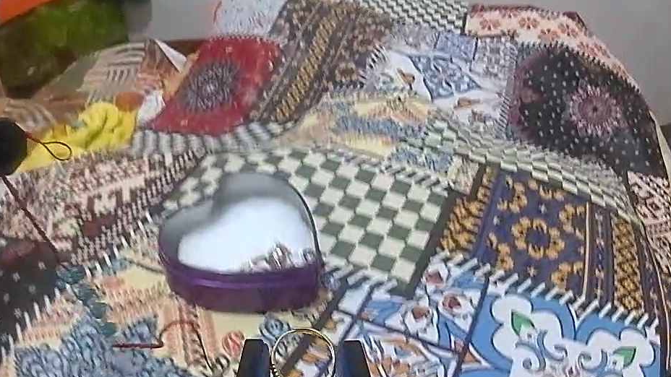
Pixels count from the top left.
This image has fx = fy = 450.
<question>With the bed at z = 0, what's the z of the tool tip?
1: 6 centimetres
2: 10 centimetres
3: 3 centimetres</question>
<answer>2</answer>
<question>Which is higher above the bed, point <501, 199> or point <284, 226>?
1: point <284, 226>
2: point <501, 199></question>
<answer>1</answer>
